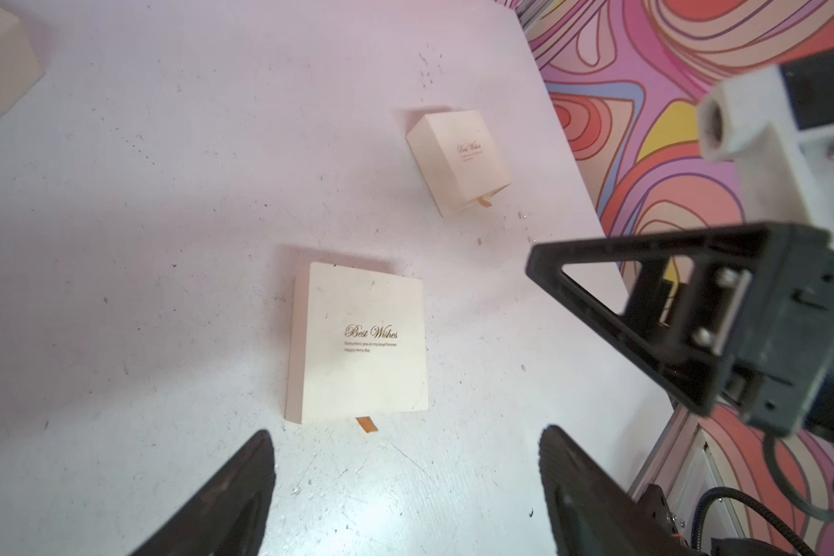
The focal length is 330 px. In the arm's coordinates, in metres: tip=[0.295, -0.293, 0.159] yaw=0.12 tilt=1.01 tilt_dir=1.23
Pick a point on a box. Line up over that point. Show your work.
Box: pixel (357, 369)
Spot straight below the gripper: (273, 428)
Offset right in the image ≈ 0.039 m
Offset up in the image ≈ 0.032 m
Image right, in the arm's axes = (cos(yaw), sin(yaw)) = (cos(0.12), sin(0.12)) = (0.993, 0.120)
Image up, in the arm's axes = (-sin(yaw), cos(yaw)) = (-0.120, 0.993)
Move = offset right * image right + offset up * image up = 0.039 * (0.993, 0.120) + 0.032 * (-0.120, 0.993) = (0.035, 0.036) m
New position = tip + move = (0.295, -0.293) + (0.035, 0.036) = (0.330, -0.257) m
Distance to move = sqrt(0.035^2 + 0.036^2) = 0.050 m
Lined up already (within 0.02 m)? 0.050 >= 0.02, so no
